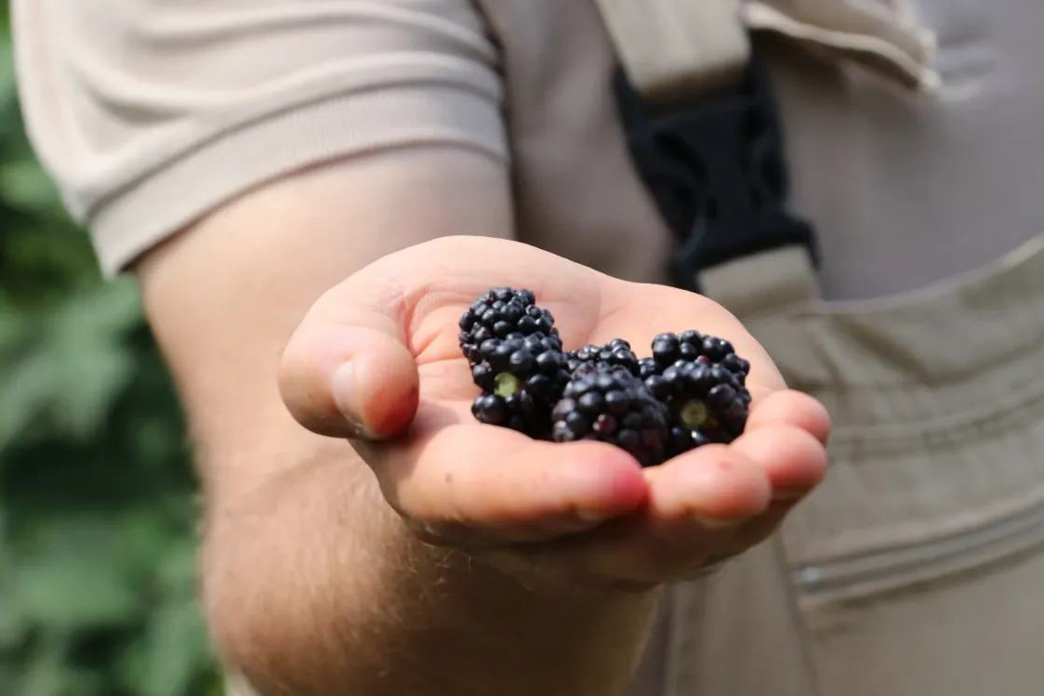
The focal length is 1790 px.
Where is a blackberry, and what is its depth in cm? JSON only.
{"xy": [612, 413], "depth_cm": 33.9}
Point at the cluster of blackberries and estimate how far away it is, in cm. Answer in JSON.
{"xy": [601, 383], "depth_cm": 34.3}
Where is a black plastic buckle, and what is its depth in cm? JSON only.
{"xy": [715, 174], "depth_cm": 46.3}
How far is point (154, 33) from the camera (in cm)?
44.8
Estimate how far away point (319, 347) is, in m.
0.321
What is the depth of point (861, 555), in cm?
47.7
